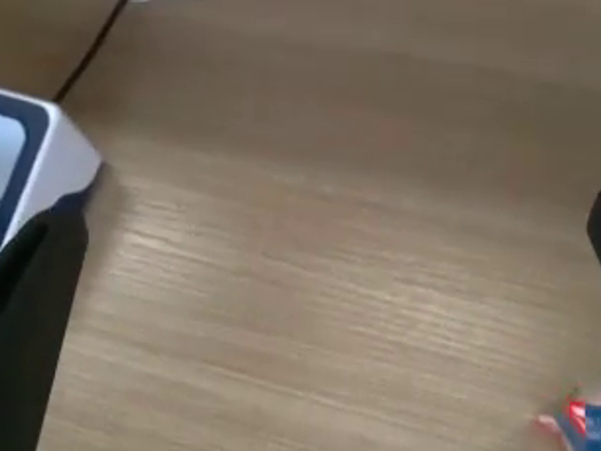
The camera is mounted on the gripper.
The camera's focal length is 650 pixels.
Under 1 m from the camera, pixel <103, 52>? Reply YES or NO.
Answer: YES
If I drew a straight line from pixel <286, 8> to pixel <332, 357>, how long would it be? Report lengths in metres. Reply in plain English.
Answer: Straight-line distance, pixel <286, 8> to pixel <332, 357>: 0.250 m.
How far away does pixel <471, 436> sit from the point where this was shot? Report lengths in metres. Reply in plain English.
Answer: Pixel <471, 436> has a depth from the camera of 0.352 m.
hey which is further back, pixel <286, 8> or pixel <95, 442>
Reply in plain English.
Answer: Between pixel <286, 8> and pixel <95, 442>, the more distant from the lens is pixel <286, 8>.
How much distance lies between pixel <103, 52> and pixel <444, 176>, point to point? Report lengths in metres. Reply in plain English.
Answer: Measured point to point, pixel <103, 52> and pixel <444, 176> are 0.250 m apart.
